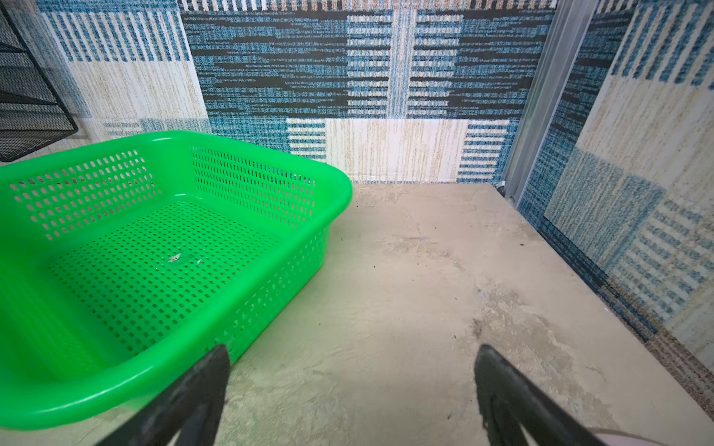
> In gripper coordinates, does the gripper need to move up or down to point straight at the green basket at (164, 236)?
down
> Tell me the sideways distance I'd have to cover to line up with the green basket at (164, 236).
left by 26.1 centimeters
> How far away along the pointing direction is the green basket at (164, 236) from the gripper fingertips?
23.4 centimeters
